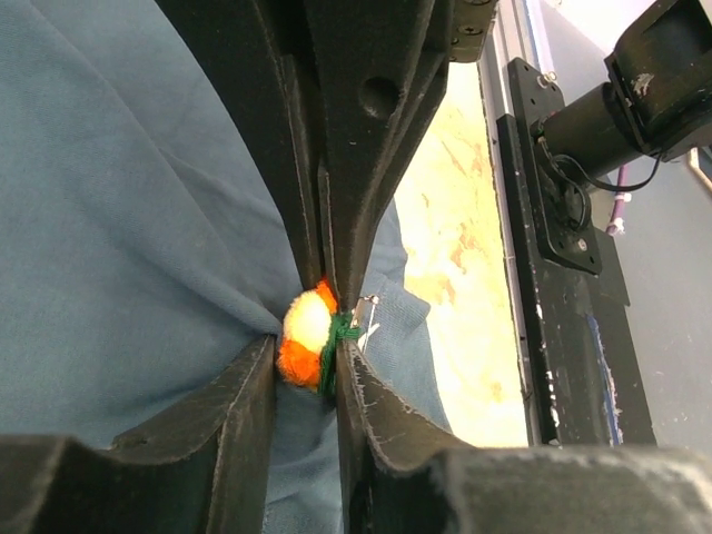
the surface at (x=615, y=110) vs the surface at (x=480, y=396) closest = surface at (x=480, y=396)
the surface at (x=118, y=39) depth estimate (mm) = 205
line length the surface at (x=23, y=387) to the surface at (x=483, y=104) (mm) = 372
camera-to-surface at (x=23, y=387) distance (mm) = 140
